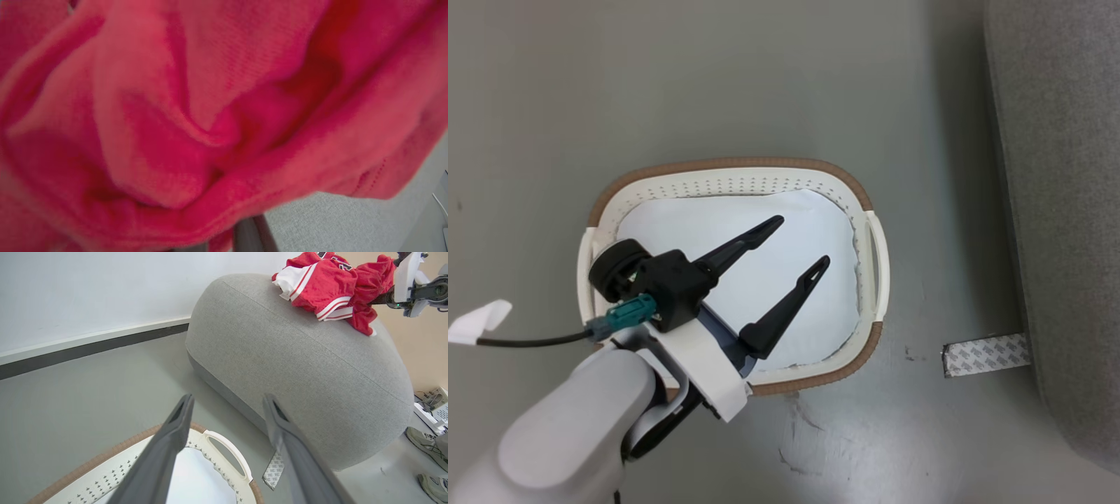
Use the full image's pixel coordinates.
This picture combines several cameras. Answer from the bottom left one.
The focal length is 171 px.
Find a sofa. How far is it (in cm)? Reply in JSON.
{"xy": [297, 368], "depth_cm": 34.9}
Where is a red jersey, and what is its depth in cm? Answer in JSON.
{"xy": [315, 283], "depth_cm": 31.7}
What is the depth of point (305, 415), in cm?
37.2
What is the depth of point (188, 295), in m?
0.674
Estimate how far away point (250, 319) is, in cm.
37.5
